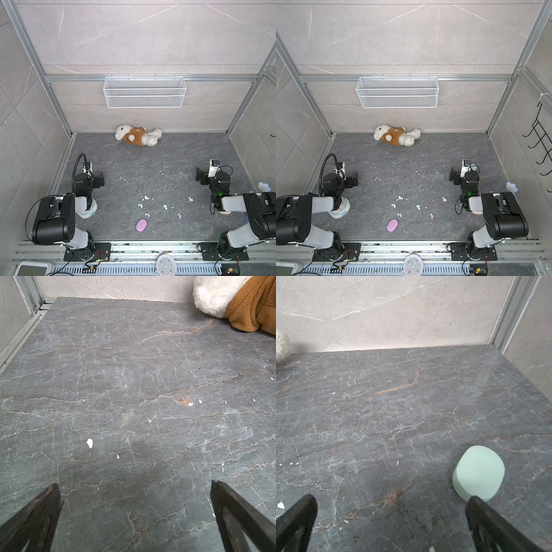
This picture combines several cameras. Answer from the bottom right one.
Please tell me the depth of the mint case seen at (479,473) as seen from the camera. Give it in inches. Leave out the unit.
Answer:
6
